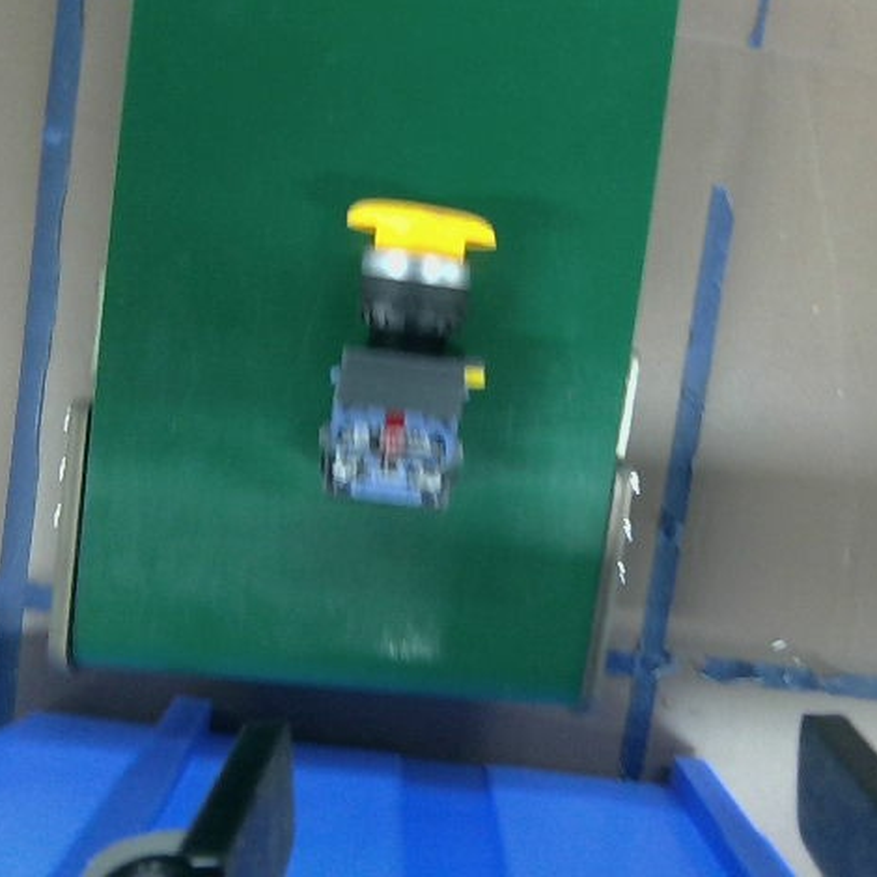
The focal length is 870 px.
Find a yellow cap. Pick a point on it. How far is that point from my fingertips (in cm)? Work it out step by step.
Where the fingertips would meet: at (538, 742), depth ≈ 16.0 cm
Yellow cap: at (402, 224), depth ≈ 23.0 cm
Ahead = object depth - fingertip depth = 23.0 - 16.0 = 7.0 cm
Right of the fingertips ≈ -3.1 cm
Down from the fingertips ≈ -11.3 cm
Total distance = √(ahead² + right² + down²) = √(7.0² + (-3.1)² + (-11.3)²) = 13.6 cm
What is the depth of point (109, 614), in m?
0.246
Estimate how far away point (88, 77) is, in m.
0.301
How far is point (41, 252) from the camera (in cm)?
30.5
